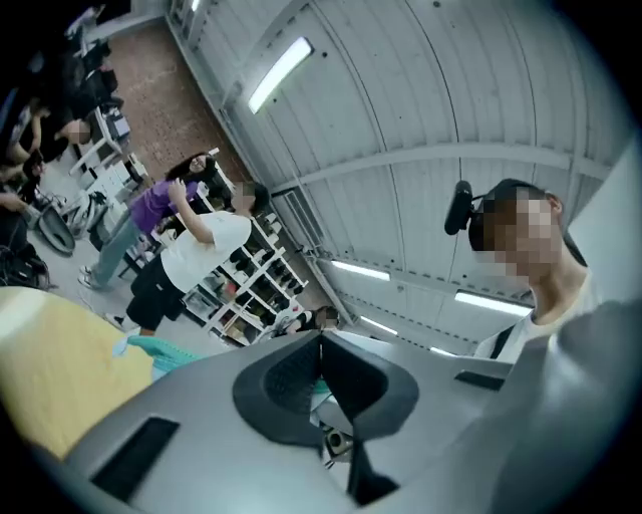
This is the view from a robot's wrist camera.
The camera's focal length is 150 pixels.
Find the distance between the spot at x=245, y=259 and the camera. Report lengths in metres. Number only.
2.35
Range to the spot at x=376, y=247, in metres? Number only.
2.55
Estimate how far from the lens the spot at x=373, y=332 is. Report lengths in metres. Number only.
4.91
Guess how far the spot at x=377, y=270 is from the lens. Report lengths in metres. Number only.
2.40
